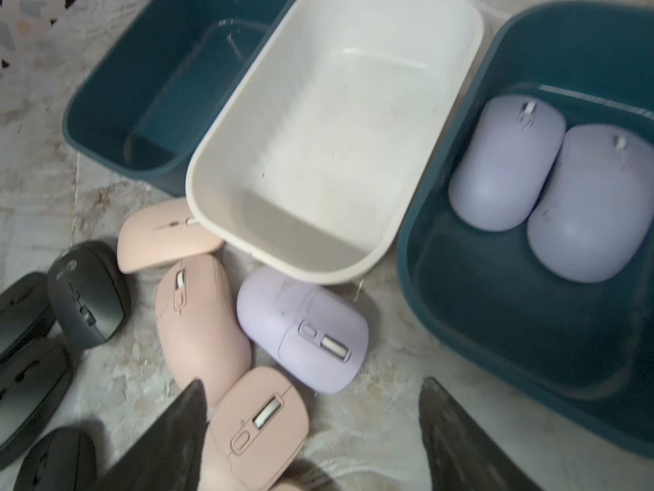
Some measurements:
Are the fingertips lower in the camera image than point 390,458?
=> No.
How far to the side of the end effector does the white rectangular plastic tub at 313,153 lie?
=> Left by 3mm.
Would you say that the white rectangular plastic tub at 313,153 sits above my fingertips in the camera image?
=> Yes.
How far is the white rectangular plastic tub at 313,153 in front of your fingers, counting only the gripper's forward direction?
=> 214mm.
